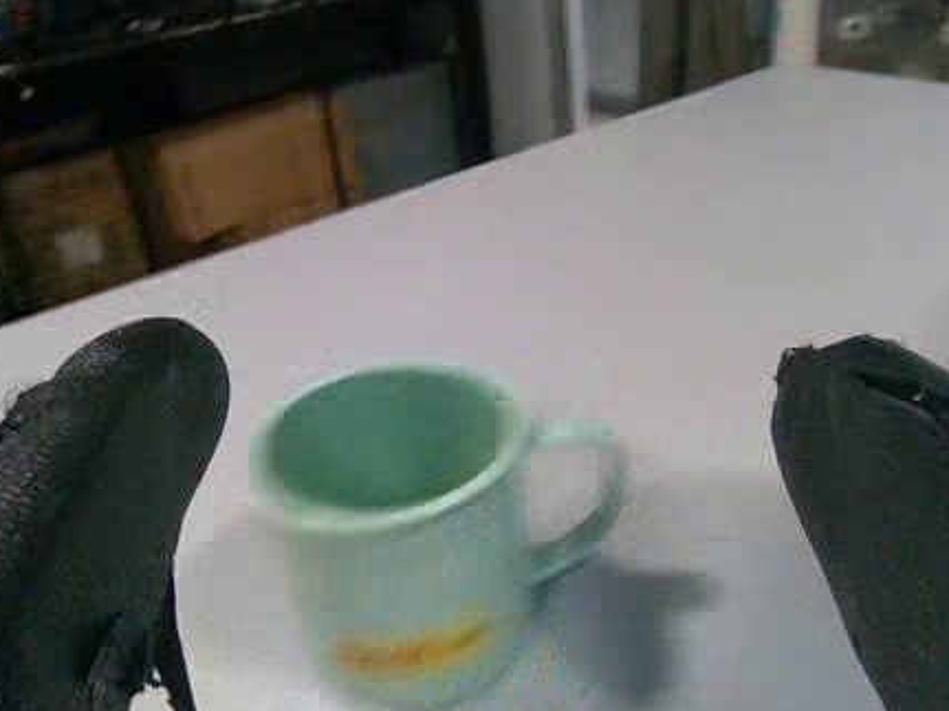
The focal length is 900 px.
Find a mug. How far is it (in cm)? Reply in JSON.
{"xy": [393, 465], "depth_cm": 31.8}
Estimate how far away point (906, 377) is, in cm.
8.2
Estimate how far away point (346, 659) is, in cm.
28.0
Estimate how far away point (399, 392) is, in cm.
31.2
